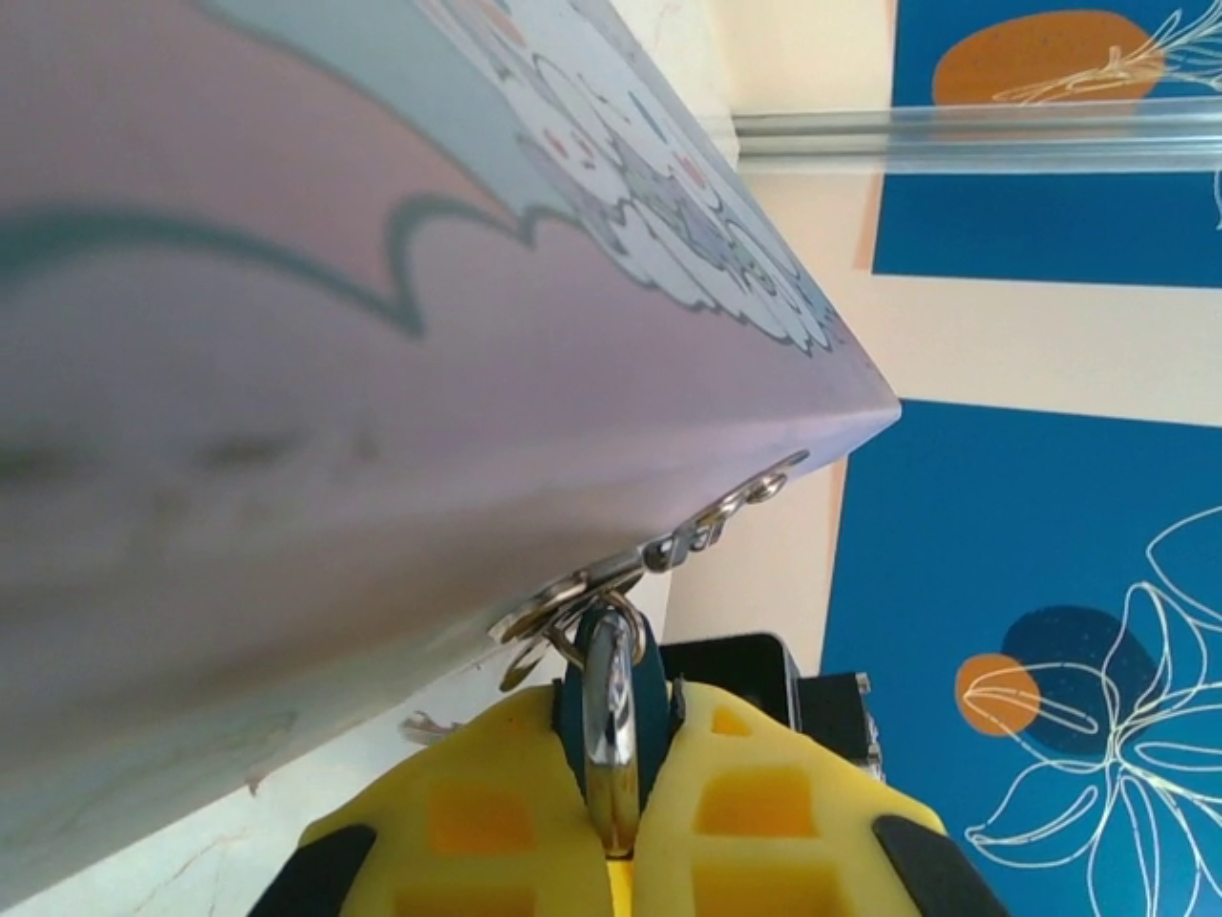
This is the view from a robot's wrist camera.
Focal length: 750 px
Seen from the camera, the metal hasp located at 608,711 lies at a depth of 7 centimetres.
